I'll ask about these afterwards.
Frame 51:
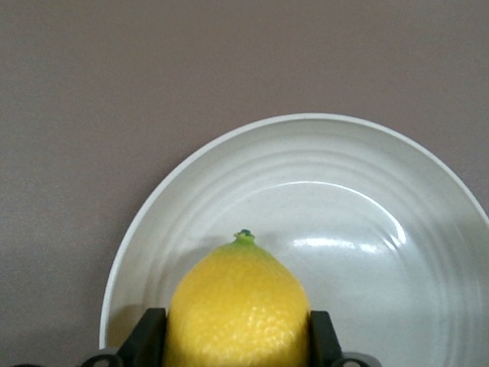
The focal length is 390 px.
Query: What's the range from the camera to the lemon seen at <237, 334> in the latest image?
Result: Roughly 5.1 in
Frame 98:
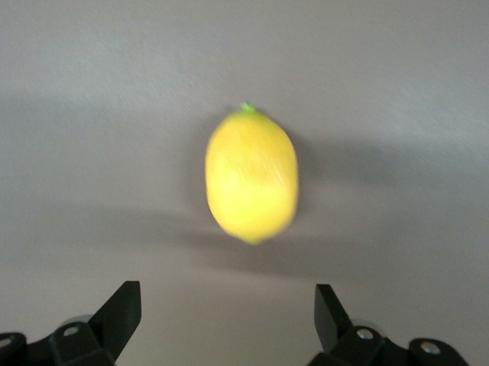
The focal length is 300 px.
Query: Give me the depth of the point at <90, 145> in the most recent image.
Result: Roughly 9.1 in
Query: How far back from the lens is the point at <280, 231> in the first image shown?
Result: Roughly 7.7 in
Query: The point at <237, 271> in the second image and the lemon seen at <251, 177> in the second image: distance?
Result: Roughly 4.4 in
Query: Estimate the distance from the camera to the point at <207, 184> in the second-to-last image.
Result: Roughly 7.3 in
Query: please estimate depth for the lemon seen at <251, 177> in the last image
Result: Roughly 6.8 in
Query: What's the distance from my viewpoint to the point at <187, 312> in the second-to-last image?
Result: Roughly 5.5 in
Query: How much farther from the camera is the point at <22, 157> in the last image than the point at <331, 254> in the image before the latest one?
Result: 1.4 in
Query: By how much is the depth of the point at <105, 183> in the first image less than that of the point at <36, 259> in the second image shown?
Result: 2.3 in
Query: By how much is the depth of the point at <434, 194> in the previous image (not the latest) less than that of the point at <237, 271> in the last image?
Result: 2.0 in
